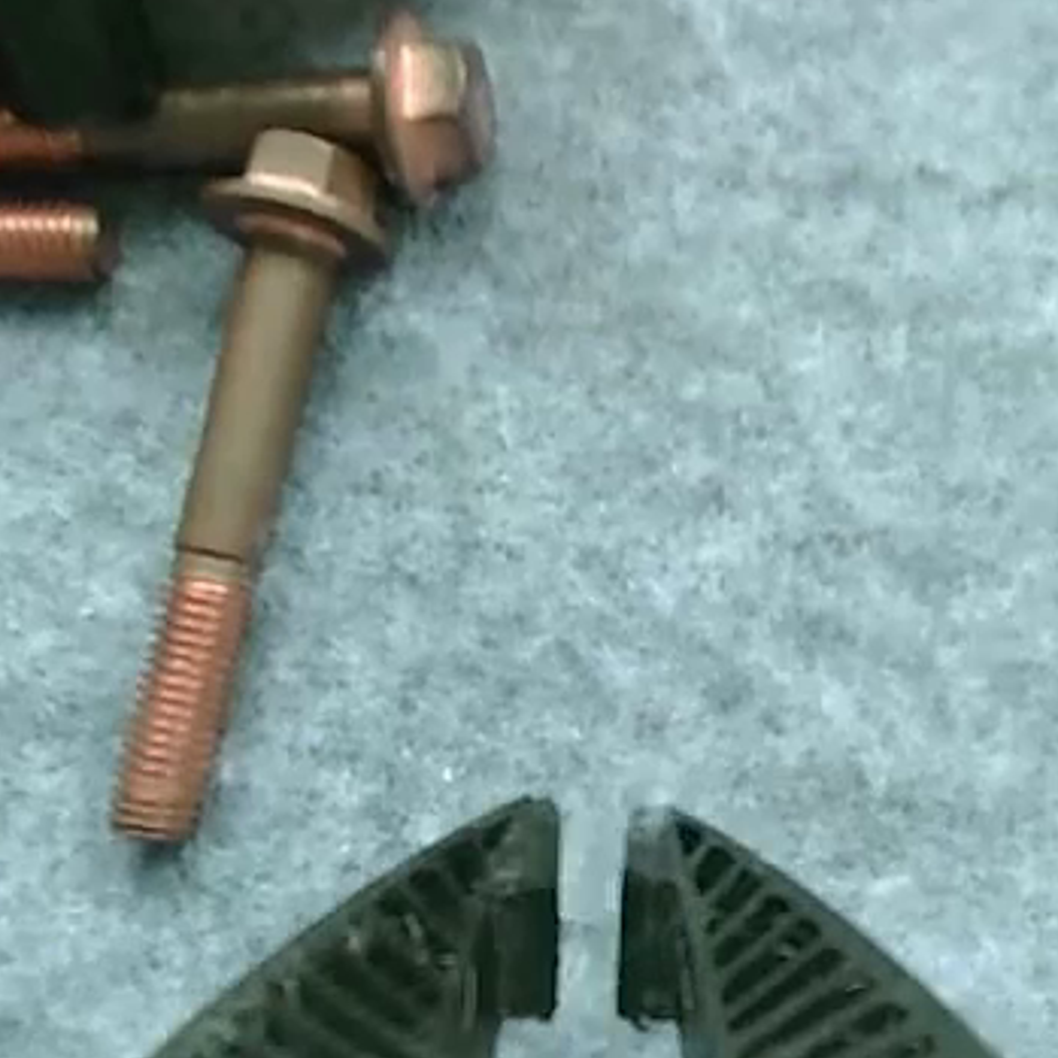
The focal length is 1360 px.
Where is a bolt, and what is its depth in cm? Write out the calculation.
Pixel: (301, 210)
Edge pixels: (215, 763), (309, 137)
Size in pixels = √((309 - 215)² + (763 - 137)²) = 633 px
Real size ≈ 6.6 cm
Depth = focal length × real size / size in pixels = 1360 × 6.6 / 633 = 14.2 cm
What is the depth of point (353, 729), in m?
0.146
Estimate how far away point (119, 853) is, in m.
0.143
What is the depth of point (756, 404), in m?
0.150
